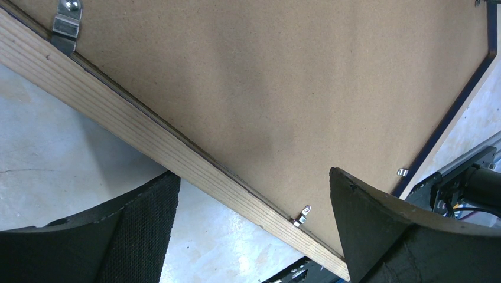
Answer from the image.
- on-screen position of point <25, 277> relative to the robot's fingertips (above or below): below
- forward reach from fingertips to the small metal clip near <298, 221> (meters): 0.008
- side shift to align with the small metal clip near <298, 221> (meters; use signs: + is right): +0.038
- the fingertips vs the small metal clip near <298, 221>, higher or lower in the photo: higher
